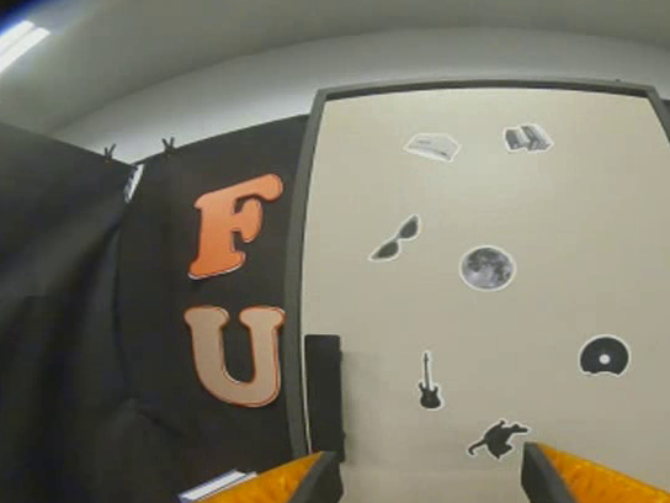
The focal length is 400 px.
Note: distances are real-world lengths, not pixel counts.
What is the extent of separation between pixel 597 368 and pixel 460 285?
14.5cm

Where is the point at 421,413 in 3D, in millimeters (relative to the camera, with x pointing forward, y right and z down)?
(312, 70, 158)

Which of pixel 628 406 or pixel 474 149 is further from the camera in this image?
pixel 474 149

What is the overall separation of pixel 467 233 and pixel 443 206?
37 mm

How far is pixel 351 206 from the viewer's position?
0.389 meters

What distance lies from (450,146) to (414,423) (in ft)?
0.976

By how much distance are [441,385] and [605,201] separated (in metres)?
0.241

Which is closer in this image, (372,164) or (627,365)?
(627,365)

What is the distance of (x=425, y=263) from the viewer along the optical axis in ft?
1.131

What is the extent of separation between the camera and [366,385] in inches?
13.30

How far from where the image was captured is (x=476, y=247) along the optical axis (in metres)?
0.332

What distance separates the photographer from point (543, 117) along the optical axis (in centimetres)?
34.4

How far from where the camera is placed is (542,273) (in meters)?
0.305

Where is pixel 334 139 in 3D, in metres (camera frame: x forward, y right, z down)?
(0.422, -0.006, -0.138)

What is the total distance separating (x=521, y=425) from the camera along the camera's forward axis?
277mm

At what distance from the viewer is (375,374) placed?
337mm

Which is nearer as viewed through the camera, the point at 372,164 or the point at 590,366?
the point at 590,366

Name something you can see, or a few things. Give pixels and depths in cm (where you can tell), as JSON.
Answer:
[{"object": "handle", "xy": [324, 396]}, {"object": "cabinet door", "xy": [505, 351], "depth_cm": 29.8}]
